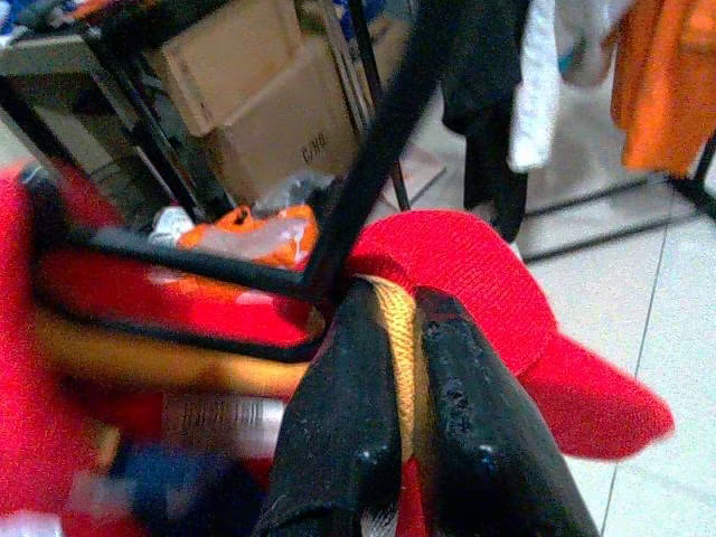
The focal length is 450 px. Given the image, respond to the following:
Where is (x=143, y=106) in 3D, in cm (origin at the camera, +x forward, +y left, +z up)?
(90.8, 43.3, 31.7)

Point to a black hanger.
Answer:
(336, 213)

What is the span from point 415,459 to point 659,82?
0.896m

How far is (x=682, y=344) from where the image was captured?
0.792m

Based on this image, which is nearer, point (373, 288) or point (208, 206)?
point (373, 288)

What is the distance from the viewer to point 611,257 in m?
0.939

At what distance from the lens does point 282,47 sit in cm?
114.7

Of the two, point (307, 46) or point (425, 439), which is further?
point (307, 46)

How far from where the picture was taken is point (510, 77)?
64.4 cm

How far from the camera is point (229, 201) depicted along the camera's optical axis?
1108mm

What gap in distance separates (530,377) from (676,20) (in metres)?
0.790

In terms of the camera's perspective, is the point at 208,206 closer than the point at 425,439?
No

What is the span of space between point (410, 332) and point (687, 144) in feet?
3.130

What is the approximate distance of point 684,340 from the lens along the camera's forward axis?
79.5 cm

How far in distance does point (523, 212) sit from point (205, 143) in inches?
28.89

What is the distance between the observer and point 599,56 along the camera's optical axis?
743 mm

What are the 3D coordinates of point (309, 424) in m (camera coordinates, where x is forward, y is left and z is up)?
(0.060, 0.006, -0.022)

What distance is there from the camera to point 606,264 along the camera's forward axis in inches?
36.70
